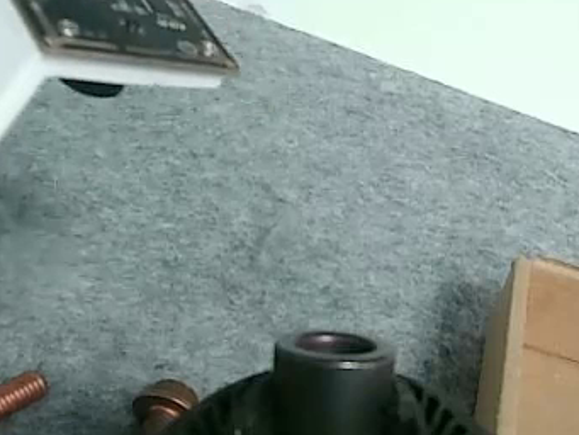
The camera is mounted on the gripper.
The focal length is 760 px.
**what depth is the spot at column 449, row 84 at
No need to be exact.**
roughly 45 centimetres

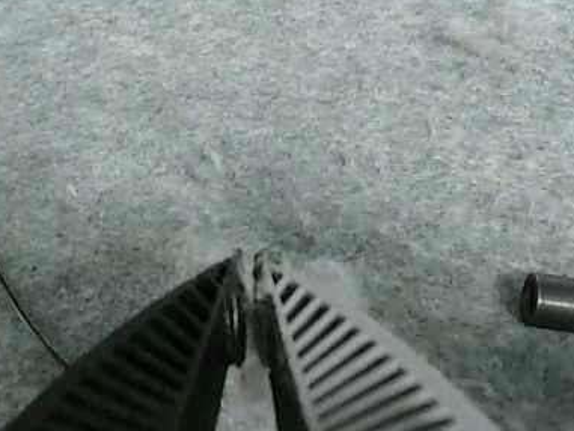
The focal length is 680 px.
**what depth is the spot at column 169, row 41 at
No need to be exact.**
roughly 30 centimetres

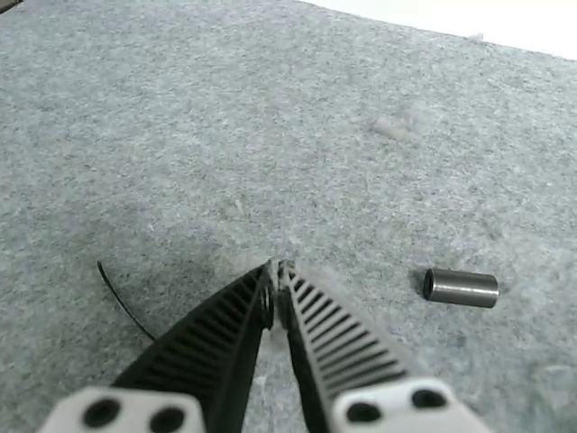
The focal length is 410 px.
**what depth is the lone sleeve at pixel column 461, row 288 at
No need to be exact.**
roughly 21 centimetres

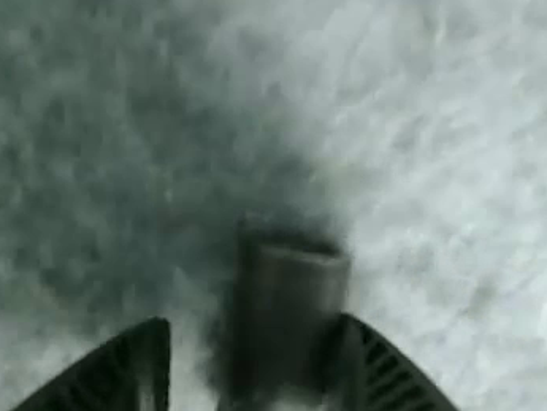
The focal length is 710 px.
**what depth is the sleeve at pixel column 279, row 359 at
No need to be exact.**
roughly 12 centimetres

